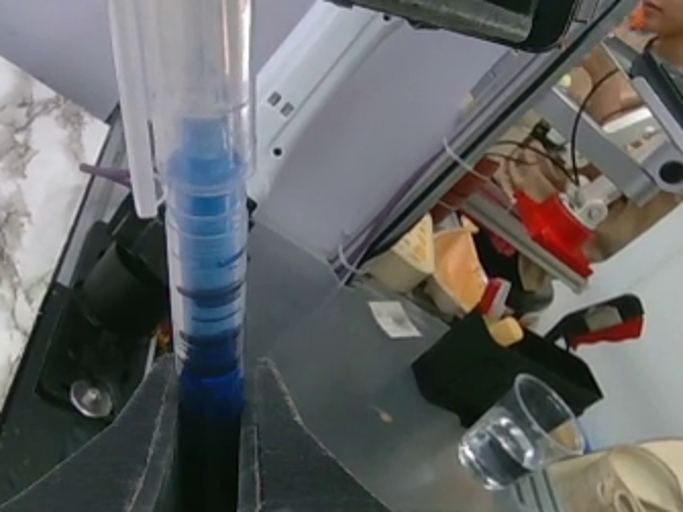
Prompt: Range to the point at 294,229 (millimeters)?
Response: 882 millimeters

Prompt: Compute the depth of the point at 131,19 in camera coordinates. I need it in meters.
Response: 0.075 meters

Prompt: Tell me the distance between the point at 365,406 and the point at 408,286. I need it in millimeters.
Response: 245 millimeters

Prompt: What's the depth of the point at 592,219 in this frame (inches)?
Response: 59.8 inches

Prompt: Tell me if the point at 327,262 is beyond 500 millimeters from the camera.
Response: Yep

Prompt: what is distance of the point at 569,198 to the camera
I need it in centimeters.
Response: 155.5 centimeters

